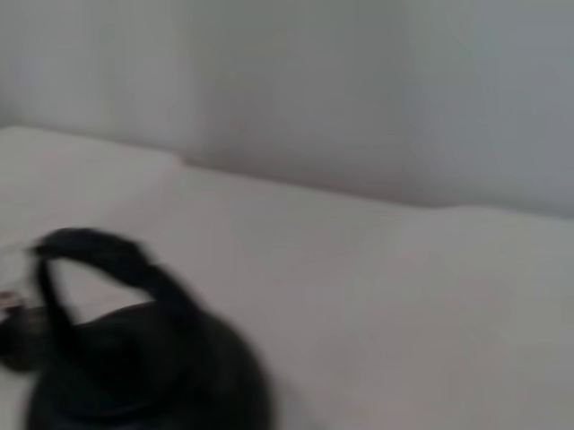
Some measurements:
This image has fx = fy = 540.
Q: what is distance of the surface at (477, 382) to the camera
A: Roughly 13.5 in.
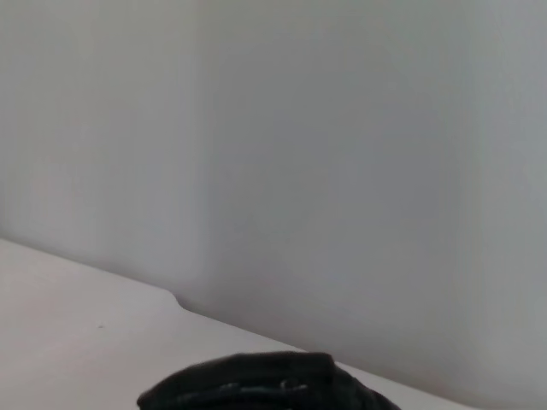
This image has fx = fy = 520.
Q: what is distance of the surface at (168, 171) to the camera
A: Roughly 23.0 in.
